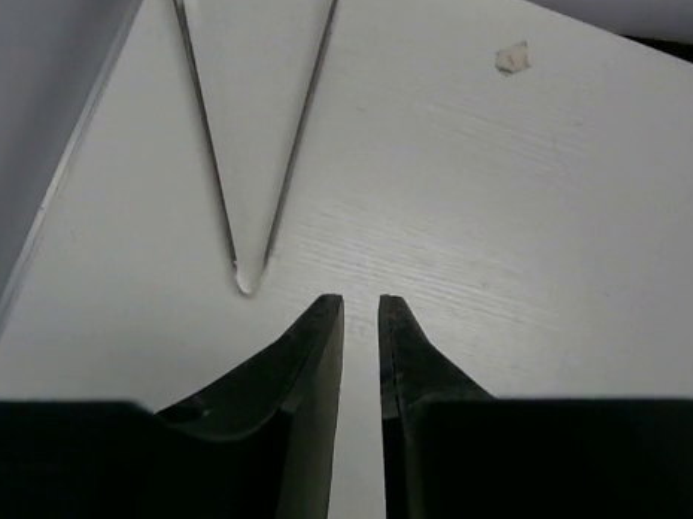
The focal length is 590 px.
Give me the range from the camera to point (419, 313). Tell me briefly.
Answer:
Around 40.6 cm.
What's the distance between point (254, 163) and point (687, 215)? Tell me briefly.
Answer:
Somewhere around 32.7 cm.
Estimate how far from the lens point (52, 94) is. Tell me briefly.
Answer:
Roughly 40.4 cm from the viewpoint.
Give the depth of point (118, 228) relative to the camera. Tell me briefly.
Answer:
Estimated at 40.1 cm.
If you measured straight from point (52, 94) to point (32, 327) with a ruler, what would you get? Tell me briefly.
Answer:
approx 15.6 cm
